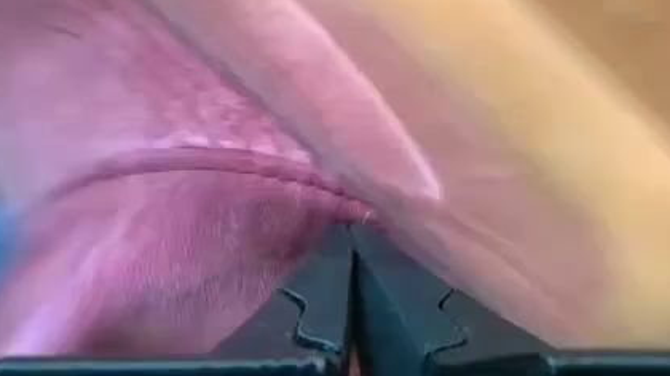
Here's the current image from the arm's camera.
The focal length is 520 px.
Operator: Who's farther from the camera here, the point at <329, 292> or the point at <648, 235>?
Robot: The point at <648, 235>
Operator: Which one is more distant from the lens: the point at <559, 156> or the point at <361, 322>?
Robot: The point at <559, 156>
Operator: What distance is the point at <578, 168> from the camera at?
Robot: 0.159m
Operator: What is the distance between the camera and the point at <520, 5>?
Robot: 0.138m
